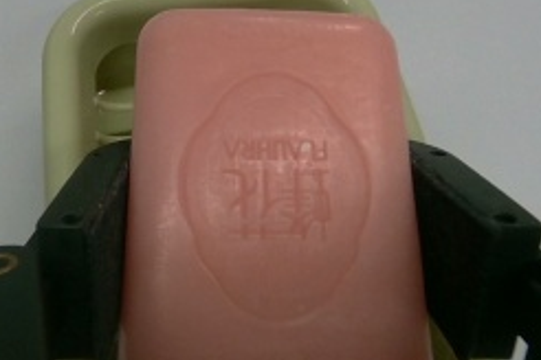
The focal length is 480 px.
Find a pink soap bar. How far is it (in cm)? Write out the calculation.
Position in the image: (275, 312)
Edge pixels: (128, 209), (412, 209)
Apparent size = 412 - 128 = 284 px
Actual size ≈ 4.8 cm
Depth = focal length * actual size / apparent size = 480 * 4.8 / 284 = 8.1 cm
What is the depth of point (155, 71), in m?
0.09
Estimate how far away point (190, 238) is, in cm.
7.7
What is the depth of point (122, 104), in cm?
12.7
